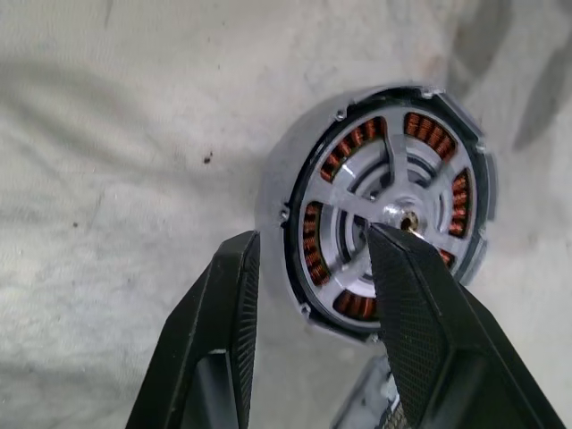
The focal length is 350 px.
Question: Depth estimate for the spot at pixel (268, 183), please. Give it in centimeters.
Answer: The camera is separated from the spot at pixel (268, 183) by 13.4 centimeters.

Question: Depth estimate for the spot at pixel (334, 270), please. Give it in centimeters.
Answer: The camera is separated from the spot at pixel (334, 270) by 12.6 centimeters.

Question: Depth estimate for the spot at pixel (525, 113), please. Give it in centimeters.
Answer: The camera is separated from the spot at pixel (525, 113) by 19.0 centimeters.

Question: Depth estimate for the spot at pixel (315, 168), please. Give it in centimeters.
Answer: The camera is separated from the spot at pixel (315, 168) by 12.0 centimeters.

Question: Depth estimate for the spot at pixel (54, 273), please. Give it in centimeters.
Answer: The camera is separated from the spot at pixel (54, 273) by 11.2 centimeters.

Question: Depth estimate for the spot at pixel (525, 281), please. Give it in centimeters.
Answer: The camera is separated from the spot at pixel (525, 281) by 21.0 centimeters.

